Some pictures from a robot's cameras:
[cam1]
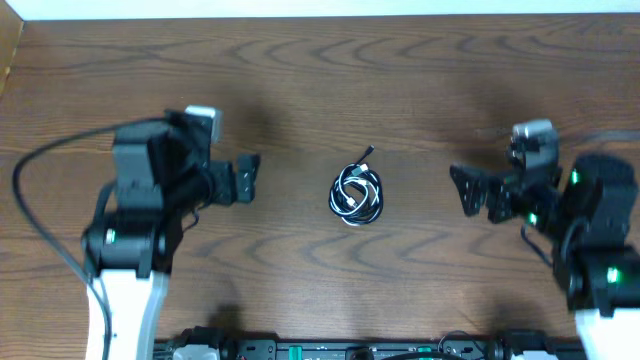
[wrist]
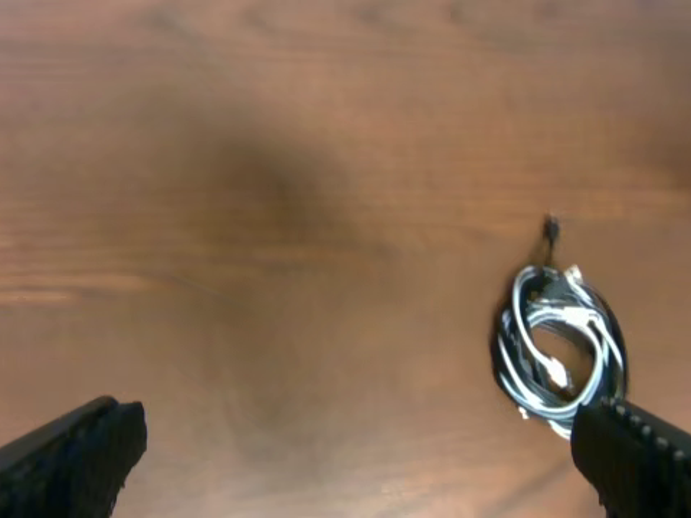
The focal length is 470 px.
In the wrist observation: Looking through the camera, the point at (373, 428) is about 337 mm away.
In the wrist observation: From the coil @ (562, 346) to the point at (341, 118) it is 270 mm.
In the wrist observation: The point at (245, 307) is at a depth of 355 mm.
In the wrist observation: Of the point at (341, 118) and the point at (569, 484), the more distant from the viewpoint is the point at (341, 118).
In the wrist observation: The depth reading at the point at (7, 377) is 321 mm.
